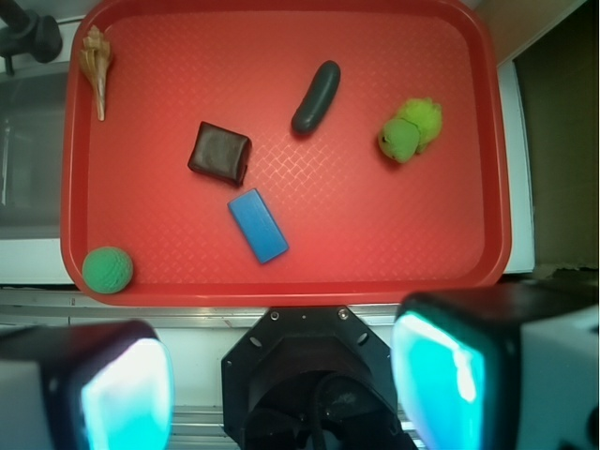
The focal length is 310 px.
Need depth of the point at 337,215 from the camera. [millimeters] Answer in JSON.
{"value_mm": 286}
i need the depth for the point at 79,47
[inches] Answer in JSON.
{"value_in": 10.8}
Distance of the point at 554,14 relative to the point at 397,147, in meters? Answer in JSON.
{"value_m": 0.163}
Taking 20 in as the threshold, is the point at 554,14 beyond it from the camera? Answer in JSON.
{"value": false}
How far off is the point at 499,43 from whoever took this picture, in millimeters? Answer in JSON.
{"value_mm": 279}
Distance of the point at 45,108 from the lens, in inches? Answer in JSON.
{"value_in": 11.4}
